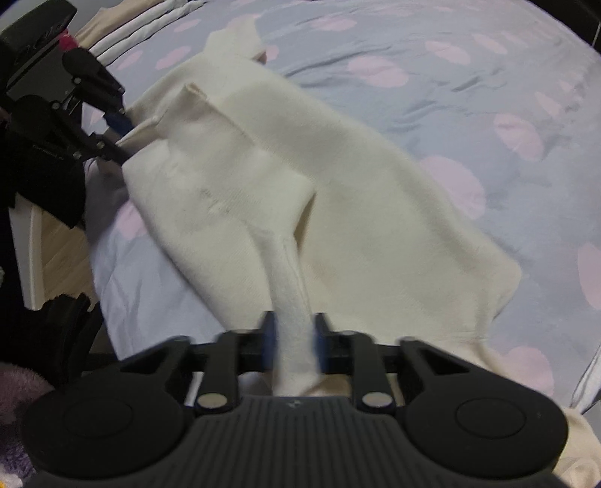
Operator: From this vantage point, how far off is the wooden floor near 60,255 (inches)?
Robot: Approximately 40.5in
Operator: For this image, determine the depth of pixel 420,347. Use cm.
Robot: Approximately 8.3cm
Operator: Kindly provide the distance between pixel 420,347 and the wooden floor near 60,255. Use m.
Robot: Approximately 1.513m
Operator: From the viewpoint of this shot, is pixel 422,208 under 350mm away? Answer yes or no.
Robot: Yes
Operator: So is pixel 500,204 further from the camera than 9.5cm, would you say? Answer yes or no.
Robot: Yes
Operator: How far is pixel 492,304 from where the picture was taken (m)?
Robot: Approximately 0.165m
